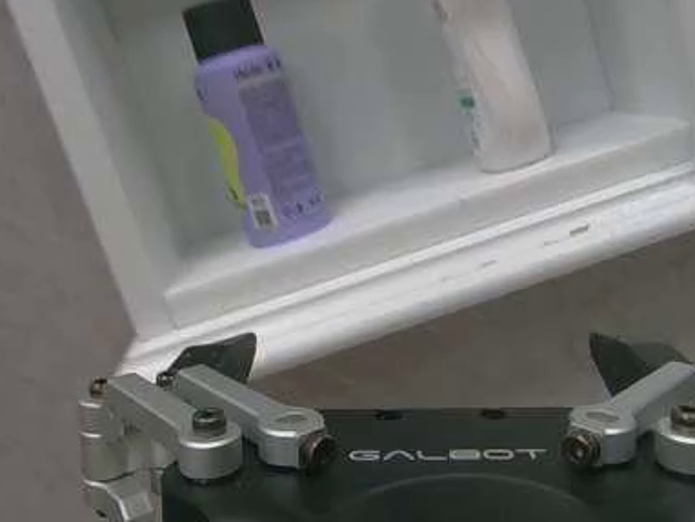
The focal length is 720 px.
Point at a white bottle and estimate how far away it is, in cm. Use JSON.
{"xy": [475, 30], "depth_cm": 34.9}
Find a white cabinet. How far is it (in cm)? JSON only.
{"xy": [350, 284], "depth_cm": 32.3}
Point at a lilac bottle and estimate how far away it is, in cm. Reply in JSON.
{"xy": [253, 126], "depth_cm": 33.4}
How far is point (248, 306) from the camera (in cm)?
32.9
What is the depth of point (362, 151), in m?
0.418
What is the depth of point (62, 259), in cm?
41.1
